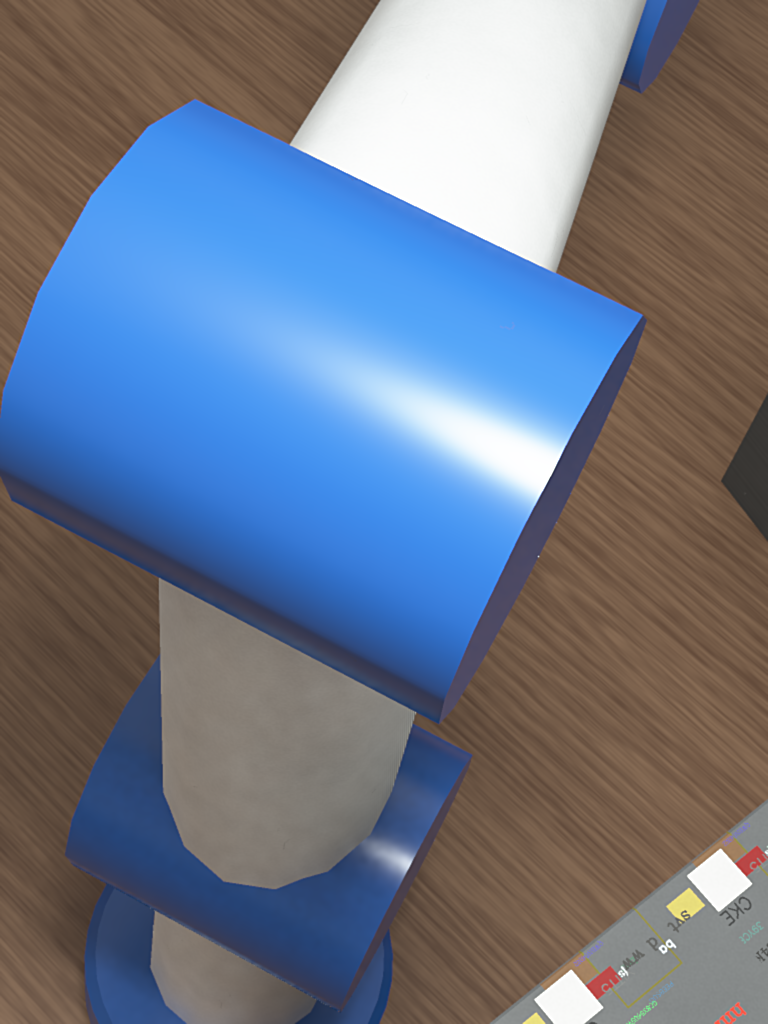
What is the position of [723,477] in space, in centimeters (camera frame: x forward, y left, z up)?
(89.3, -16.1, 1.6)

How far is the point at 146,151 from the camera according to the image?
34.5 cm

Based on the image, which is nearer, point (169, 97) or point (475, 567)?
point (475, 567)

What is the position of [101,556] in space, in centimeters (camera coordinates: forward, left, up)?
(83.0, 12.4, -2.0)

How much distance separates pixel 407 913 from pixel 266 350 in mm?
473

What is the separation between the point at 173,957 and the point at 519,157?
34.5cm

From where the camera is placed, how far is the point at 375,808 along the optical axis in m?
0.523

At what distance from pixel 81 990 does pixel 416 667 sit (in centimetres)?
43.5

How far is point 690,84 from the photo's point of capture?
103.3 centimetres

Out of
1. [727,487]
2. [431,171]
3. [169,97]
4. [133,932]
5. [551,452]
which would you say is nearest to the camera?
[551,452]

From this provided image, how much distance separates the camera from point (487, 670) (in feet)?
2.709

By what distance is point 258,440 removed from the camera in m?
0.331

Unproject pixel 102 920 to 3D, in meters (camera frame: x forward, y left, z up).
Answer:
(0.708, 0.106, -0.154)

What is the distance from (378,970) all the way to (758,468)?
30.1 centimetres

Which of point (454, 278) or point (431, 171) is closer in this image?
point (454, 278)

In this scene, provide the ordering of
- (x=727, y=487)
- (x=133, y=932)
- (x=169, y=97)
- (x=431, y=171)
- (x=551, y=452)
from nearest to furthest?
1. (x=551, y=452)
2. (x=431, y=171)
3. (x=133, y=932)
4. (x=727, y=487)
5. (x=169, y=97)

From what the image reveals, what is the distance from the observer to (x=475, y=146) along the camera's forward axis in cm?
40.2

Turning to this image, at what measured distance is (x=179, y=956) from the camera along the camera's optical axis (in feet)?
2.105

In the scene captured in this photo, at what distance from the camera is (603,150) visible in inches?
39.30

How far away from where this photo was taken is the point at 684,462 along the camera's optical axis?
899 millimetres

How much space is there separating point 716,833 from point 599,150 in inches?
15.12

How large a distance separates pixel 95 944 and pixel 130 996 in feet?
0.079

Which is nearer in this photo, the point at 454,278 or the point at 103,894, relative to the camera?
the point at 454,278
